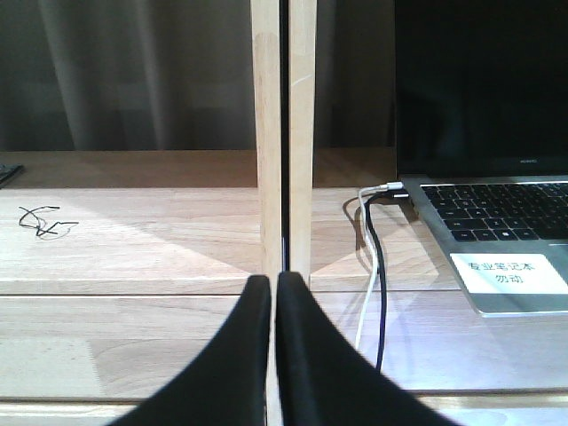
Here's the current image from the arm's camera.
In this image, the depth of pixel (247,369) is roughly 73 mm.
In this image, the depth of pixel (144,232) is roughly 451 mm.
Measured from the camera, pixel (321,177) is 562 mm away.
The distance between the lens and pixel (442,41) is 510 mm.
Pixel (130,383) appears at a camera distance of 447 mm.
The distance of pixel (247,369) from pixel (321,177) is about 496 mm.
